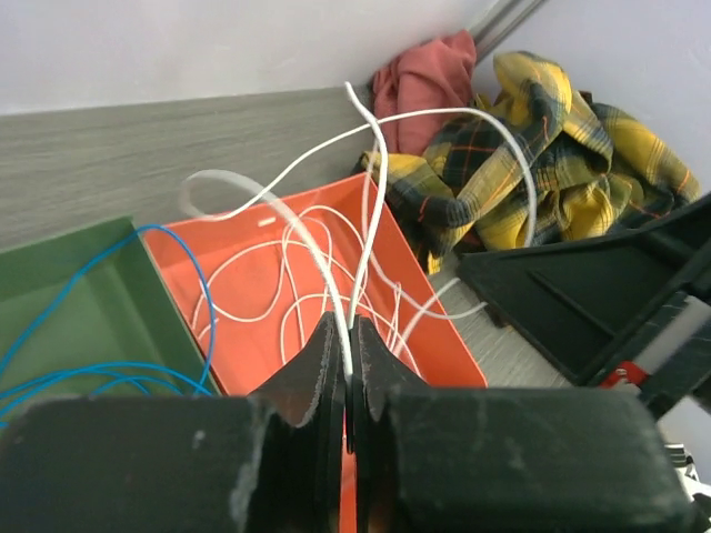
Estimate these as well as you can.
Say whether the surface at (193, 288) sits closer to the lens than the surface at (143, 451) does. no
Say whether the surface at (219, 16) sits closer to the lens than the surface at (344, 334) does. no
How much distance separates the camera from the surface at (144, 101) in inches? 12.9 in
